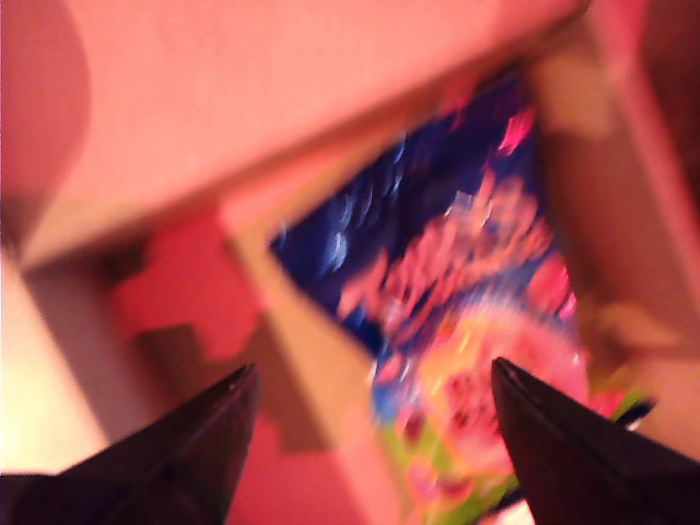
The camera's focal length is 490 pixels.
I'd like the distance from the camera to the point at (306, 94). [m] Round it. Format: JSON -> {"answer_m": 0.15}
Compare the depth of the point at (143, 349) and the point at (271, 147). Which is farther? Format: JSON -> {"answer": "point at (143, 349)"}
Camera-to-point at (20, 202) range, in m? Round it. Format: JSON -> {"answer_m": 0.14}
